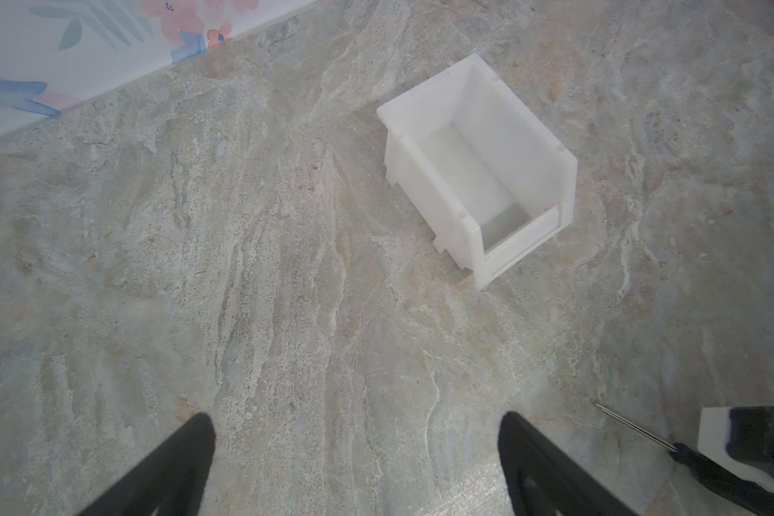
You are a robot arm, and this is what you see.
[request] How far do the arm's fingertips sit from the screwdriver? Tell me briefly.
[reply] About 35.1 cm from the screwdriver.
